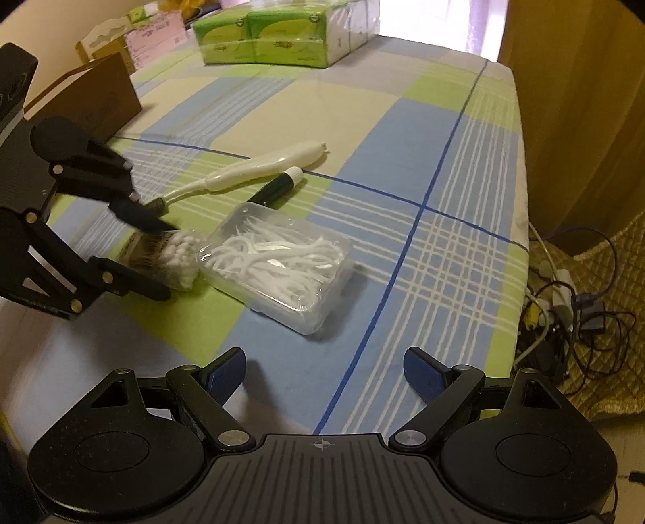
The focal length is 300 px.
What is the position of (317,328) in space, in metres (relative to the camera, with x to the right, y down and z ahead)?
(-0.001, 0.030, 0.171)

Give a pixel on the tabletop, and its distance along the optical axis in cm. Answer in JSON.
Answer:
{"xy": [403, 133], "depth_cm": 26.9}

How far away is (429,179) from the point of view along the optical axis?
0.770 ft

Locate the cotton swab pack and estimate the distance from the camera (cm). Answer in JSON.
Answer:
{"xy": [177, 258], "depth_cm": 17.9}

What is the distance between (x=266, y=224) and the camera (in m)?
0.194

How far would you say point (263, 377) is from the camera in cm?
16.4

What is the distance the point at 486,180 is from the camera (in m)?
0.231

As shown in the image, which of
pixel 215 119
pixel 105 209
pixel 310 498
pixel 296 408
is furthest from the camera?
pixel 215 119

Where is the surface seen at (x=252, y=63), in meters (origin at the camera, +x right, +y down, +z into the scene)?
(-0.112, -0.354, 0.401)

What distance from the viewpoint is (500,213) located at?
0.212 metres

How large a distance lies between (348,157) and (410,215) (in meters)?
0.082

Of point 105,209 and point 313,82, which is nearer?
point 105,209

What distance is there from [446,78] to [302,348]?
417mm

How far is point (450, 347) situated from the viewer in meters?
0.164

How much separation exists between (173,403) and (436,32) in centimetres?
153.2

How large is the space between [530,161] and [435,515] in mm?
737

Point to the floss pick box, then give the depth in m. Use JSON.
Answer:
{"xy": [278, 265], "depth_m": 0.177}

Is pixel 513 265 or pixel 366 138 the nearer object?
pixel 513 265

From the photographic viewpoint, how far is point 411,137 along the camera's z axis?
26.5 centimetres

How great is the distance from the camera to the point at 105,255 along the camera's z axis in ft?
0.729
